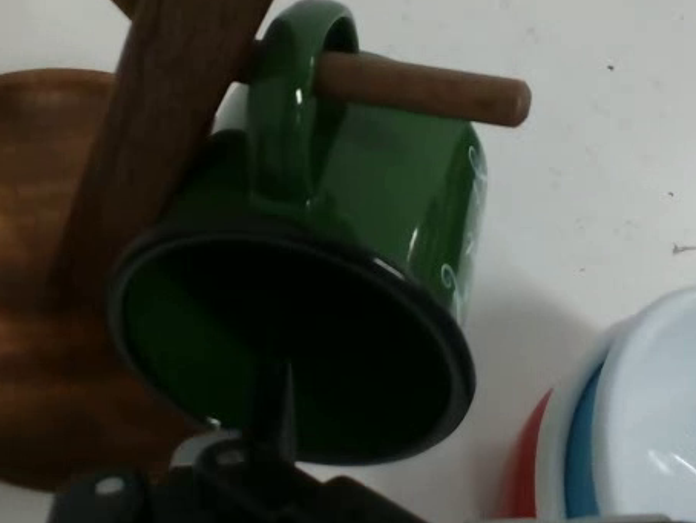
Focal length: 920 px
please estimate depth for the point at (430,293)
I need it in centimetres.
I'd estimate 20.0 cm.
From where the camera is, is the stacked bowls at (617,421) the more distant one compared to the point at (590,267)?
no
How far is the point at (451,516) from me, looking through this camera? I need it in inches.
I'd estimate 13.0 in.
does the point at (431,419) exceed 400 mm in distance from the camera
no
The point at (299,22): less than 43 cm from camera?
yes
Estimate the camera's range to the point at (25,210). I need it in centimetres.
The camera is 30.1 cm from the point at (25,210).
